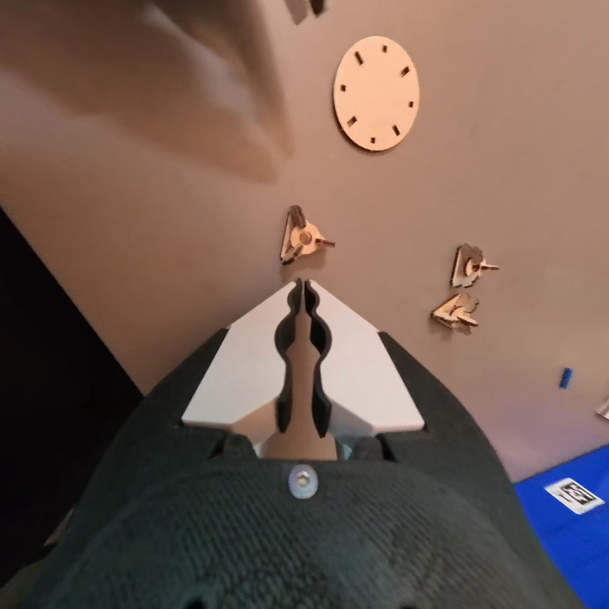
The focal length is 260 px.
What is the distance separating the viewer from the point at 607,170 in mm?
207

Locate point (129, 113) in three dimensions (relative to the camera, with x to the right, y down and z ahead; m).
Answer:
(-0.082, -0.089, 0.119)

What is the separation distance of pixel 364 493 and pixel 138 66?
0.590 feet

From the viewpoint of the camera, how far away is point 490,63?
0.158 m

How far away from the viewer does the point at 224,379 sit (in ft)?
0.248

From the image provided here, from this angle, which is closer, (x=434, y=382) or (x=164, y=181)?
(x=434, y=382)

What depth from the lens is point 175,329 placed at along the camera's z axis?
0.499 ft

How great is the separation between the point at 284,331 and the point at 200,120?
0.115 m

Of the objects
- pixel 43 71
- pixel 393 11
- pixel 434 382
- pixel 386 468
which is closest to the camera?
pixel 386 468

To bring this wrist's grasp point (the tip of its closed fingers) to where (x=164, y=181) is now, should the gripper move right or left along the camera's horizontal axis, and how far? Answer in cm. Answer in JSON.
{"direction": "left", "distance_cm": 7.1}

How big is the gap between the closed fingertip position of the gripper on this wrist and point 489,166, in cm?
15.5

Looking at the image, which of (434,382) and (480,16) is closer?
(434,382)

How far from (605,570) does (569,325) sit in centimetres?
20.9

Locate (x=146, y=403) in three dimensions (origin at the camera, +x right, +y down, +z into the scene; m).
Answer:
(-0.042, 0.026, 0.068)

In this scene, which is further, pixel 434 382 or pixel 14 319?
pixel 14 319

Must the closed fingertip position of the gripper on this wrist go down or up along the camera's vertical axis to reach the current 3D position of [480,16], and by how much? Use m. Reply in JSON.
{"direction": "up", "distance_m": 0.153}

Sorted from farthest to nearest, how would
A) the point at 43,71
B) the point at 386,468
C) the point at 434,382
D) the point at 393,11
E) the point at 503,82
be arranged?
the point at 503,82
the point at 393,11
the point at 43,71
the point at 434,382
the point at 386,468

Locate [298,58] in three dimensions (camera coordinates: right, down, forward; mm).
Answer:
(-3, -126, 131)

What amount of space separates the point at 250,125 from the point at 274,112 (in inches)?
0.57

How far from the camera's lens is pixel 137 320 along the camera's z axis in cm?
14.5

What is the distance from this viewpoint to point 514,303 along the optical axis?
0.728ft

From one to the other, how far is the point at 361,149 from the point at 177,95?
0.326 feet

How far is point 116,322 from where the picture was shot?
0.143 meters

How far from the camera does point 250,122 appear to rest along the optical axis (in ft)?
0.436

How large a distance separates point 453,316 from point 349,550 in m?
0.186

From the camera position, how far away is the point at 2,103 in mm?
107

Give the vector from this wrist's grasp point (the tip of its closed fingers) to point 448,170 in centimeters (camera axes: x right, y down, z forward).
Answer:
(9.6, -7.5, 1.8)
